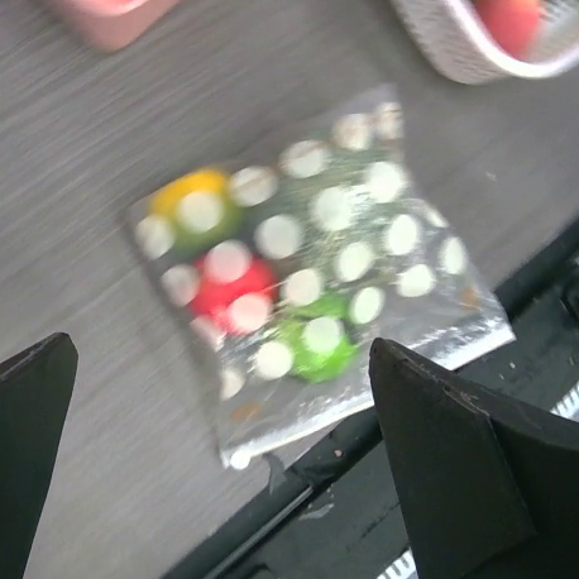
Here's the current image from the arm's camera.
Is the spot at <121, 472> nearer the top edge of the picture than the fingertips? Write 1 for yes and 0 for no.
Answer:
0
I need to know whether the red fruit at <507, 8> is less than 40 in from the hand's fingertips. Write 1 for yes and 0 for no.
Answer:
1
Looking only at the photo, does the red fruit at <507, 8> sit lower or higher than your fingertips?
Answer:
higher
